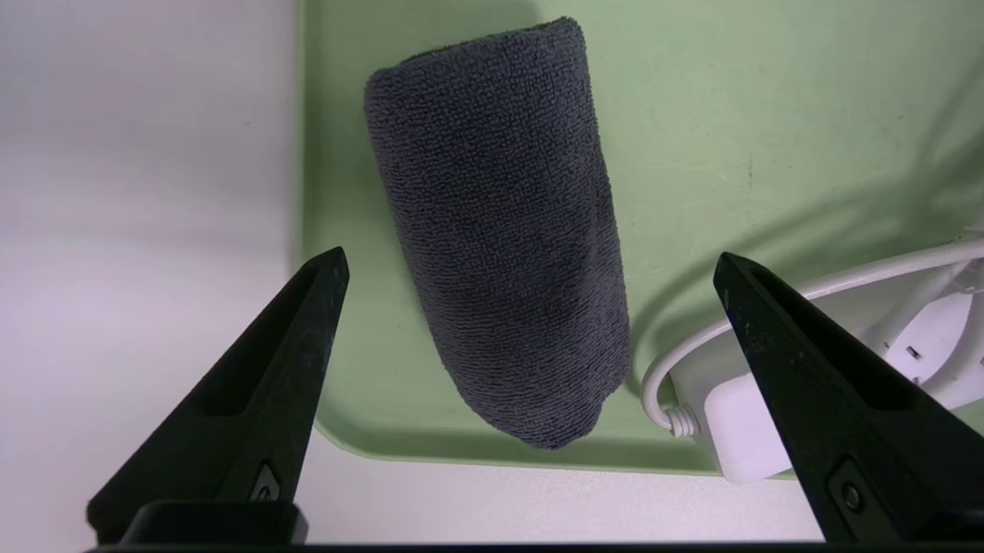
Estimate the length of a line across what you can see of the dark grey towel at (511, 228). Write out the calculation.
Real size ≈ 11.5 cm
Edge pixels: (466, 43), (565, 445)
Size in the image = √((565 - 466)² + (445 - 43)²) = 414 px
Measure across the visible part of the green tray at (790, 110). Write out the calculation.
Real size ≈ 25.1 cm
Edge pixels: (302, 236), (950, 236)
Size in the image = 950 - 302 = 648 px
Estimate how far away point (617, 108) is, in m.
0.17
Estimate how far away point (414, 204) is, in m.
0.13
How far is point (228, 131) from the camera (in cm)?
16.6
